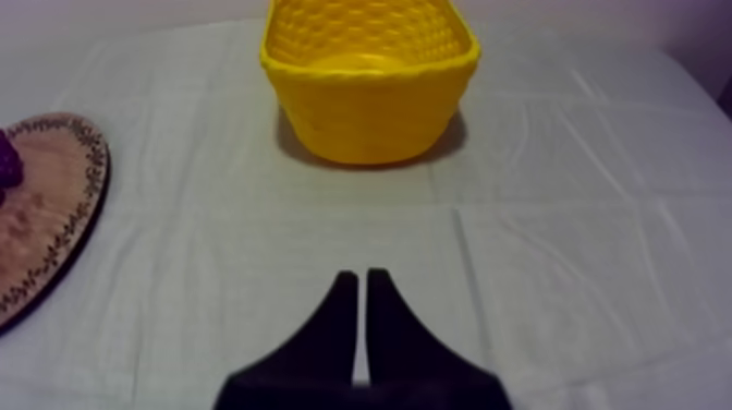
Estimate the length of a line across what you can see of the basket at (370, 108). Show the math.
Actual span: about 15.4 cm
Edges: (270, 82), (468, 82)
Span in pixels = 468 - 270 = 198 px
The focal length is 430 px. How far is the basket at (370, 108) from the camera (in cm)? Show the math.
Depth = focal length * actual span / span in pixels = 430 * 15.4 / 198 = 33.4 cm
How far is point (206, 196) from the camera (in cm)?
33.5
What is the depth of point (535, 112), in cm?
44.2
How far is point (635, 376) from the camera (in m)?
0.249
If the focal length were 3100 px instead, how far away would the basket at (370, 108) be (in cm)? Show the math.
Depth = focal length * actual span / span in pixels = 3100 * 15.4 / 198 = 241.1 cm
